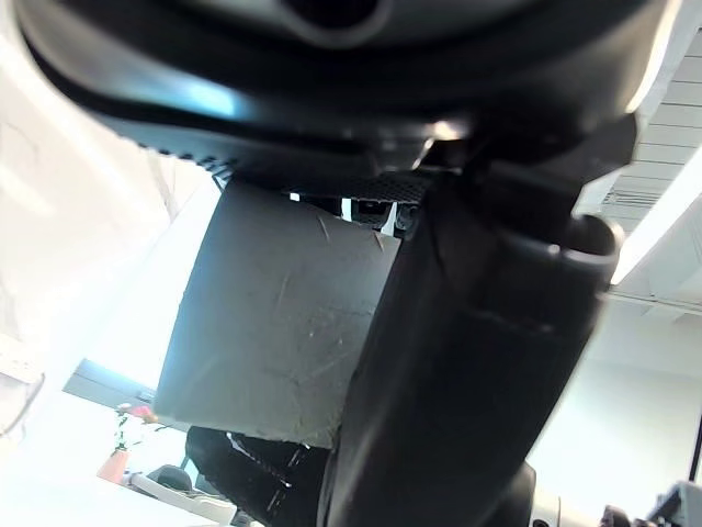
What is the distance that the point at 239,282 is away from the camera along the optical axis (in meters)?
0.073

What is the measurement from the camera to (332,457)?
7.7 centimetres

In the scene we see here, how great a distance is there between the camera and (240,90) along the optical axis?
0.142ft

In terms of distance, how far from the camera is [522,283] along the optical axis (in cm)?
4.4

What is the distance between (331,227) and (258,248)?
17 millimetres

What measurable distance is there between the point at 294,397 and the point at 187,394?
2.4 cm

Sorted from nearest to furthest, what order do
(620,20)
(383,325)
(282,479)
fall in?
(620,20)
(383,325)
(282,479)

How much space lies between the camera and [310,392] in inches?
3.01

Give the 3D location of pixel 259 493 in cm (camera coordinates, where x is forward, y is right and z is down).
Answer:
(10.9, -3.4, 7.1)

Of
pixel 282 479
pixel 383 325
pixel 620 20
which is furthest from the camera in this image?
pixel 282 479

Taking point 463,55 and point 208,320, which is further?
point 208,320

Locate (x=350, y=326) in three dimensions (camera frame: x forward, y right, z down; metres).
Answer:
(0.077, -0.003, 0.011)

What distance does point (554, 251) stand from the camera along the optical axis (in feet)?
0.145

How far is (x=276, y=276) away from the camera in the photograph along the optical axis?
0.075m

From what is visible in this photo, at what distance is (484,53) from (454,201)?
0.059 feet

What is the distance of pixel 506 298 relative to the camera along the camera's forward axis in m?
0.045

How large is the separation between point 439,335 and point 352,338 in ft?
0.108

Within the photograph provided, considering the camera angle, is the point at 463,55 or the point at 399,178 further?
the point at 399,178

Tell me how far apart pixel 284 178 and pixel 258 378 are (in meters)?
0.045

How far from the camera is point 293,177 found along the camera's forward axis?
2.58 inches

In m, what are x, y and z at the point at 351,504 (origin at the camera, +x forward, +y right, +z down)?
(0.060, -0.002, 0.041)
